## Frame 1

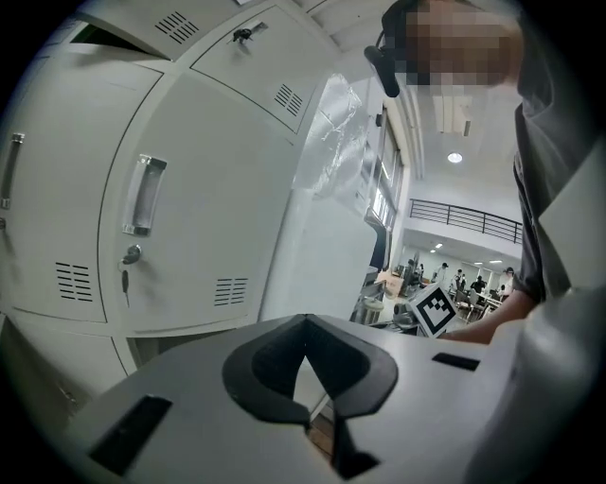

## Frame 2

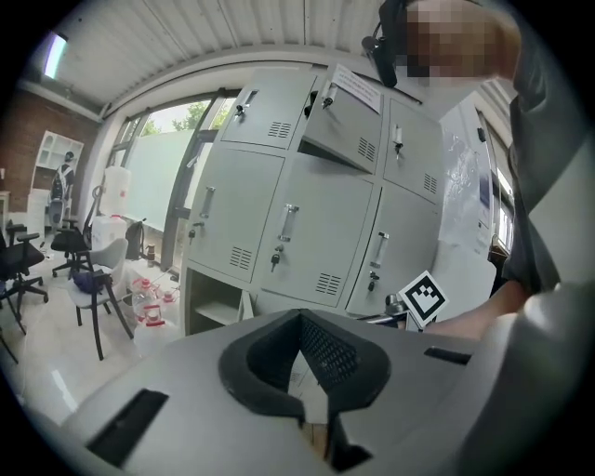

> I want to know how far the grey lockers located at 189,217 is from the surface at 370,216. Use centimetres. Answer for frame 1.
205.9 cm
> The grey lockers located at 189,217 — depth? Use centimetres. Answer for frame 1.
18.8 cm
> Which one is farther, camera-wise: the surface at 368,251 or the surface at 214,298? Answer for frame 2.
the surface at 214,298
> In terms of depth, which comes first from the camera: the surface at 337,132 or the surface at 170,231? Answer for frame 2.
the surface at 337,132
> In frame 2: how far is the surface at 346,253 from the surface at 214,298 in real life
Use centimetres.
66.6 cm
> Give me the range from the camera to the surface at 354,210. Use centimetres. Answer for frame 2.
41.3 cm
